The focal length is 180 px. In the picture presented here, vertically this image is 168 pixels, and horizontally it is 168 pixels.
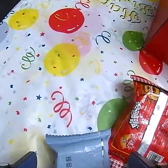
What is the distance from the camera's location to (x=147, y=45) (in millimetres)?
237

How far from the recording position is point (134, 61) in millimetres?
231

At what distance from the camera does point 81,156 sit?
0.498ft

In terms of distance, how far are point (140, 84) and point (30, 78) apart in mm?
119

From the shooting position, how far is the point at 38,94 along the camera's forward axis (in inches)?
7.38

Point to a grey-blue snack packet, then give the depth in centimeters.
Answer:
(82, 167), 14.9 centimeters

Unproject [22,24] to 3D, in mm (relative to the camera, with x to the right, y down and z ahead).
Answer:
(-80, -80, 221)

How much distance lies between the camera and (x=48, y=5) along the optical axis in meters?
0.24

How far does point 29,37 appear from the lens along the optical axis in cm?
21.5

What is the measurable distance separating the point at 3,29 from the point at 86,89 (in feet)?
0.44

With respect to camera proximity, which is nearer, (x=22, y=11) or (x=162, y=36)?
(x=162, y=36)

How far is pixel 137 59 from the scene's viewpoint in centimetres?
23.4

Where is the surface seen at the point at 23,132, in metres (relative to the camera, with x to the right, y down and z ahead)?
(-0.061, 0.047, 0.168)

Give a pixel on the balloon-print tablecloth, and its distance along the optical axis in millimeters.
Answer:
[27, 85], 189 millimeters

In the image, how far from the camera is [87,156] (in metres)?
0.15

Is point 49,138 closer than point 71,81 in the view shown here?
Yes

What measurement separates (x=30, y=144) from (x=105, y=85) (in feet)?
0.35

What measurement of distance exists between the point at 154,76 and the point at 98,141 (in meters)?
0.13

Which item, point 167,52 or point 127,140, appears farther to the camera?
point 167,52

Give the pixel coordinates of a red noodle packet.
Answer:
(154, 124)
